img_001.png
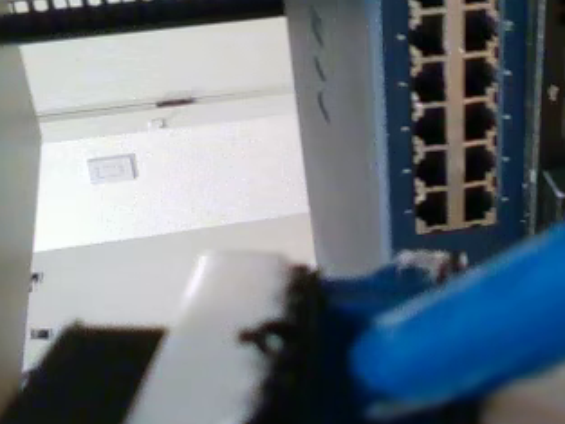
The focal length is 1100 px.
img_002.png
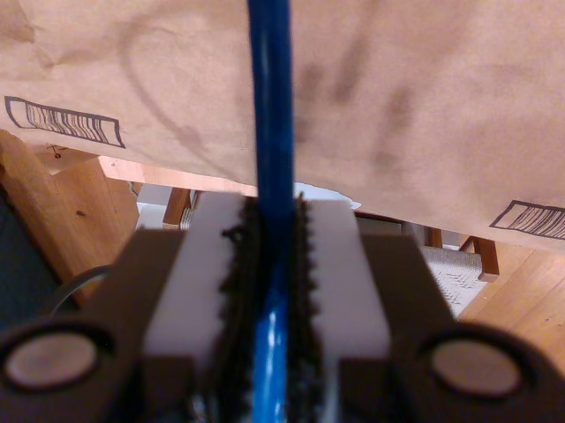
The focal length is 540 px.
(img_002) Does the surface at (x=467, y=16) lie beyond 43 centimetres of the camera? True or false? false
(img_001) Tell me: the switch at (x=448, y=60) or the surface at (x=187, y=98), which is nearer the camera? switch at (x=448, y=60)
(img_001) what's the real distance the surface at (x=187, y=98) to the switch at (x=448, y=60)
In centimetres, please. 341.6
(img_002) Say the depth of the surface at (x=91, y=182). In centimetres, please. 193.5
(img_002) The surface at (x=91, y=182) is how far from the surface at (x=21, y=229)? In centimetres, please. 45.5
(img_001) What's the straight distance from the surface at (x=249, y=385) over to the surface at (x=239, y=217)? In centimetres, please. 365.6
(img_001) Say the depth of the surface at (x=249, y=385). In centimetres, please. 8.5
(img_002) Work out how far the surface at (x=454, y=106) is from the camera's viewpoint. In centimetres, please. 33.3
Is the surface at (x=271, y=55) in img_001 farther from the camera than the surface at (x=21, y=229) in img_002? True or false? true
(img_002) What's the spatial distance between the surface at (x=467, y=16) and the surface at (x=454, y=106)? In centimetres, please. 5.7
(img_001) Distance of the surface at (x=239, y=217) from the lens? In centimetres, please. 373.8
